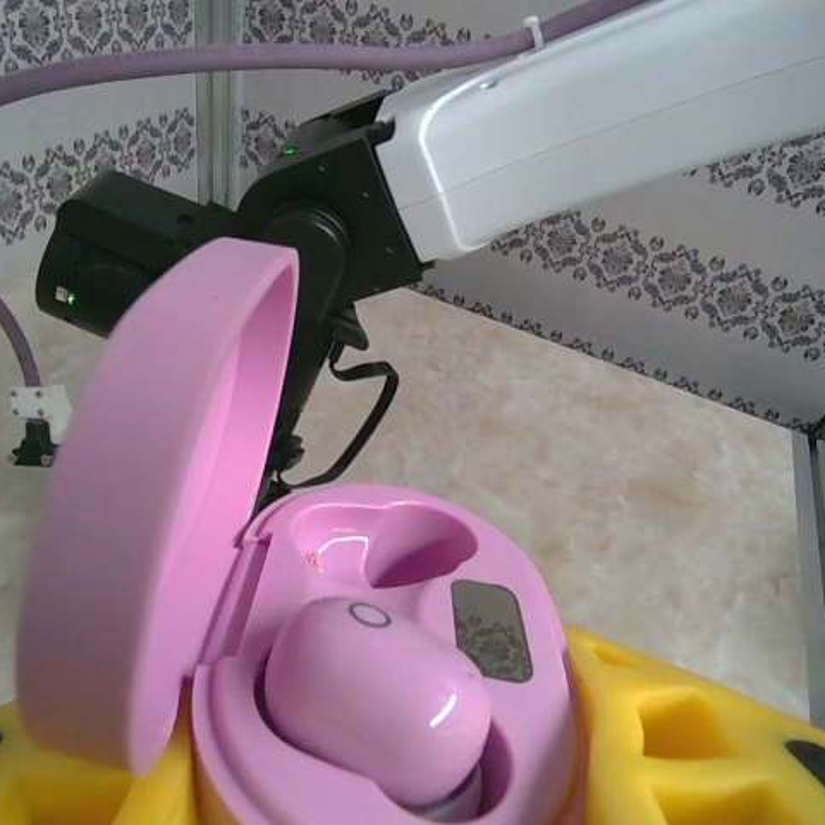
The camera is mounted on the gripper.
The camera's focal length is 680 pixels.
Measuring horizontal pixel position from the image's left edge, is the lid at pixel x=153, y=476 farther from that edge than the earbud at pixel x=368, y=691? Format: JSON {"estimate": "no"}
When the earbud at pixel x=368, y=691 and the lid at pixel x=153, y=476 are slid together sideways, which edge of the earbud at pixel x=368, y=691 makes contact, left or right? Format: JSON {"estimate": "left"}
